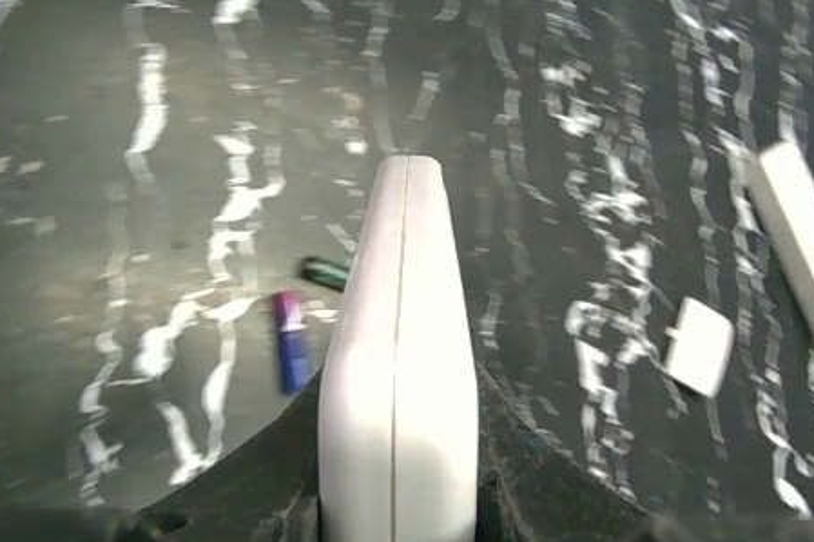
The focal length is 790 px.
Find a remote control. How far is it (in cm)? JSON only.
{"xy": [397, 256], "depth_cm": 11.5}
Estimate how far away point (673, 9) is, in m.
0.487
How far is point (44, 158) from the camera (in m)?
0.304
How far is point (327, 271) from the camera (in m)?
0.345
